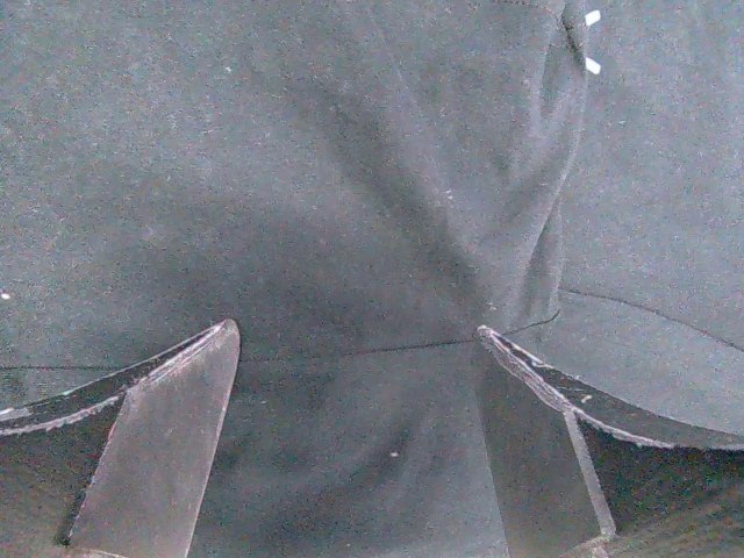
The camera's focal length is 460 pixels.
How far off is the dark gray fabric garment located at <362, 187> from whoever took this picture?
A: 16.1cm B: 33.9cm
A: 16.1cm
